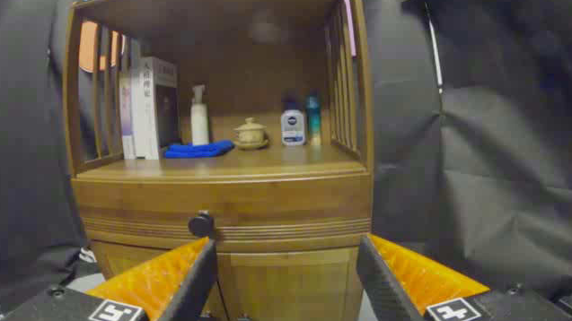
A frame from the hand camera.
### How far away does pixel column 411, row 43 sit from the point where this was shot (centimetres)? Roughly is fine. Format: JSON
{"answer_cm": 102}

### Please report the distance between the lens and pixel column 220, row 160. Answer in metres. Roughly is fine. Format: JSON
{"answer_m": 0.64}

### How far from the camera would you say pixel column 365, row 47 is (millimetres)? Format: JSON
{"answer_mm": 416}

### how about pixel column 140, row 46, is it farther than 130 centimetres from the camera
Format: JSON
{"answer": false}

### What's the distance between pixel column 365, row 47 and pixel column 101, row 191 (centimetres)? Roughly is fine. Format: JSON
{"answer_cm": 55}

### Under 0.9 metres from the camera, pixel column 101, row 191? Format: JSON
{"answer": true}

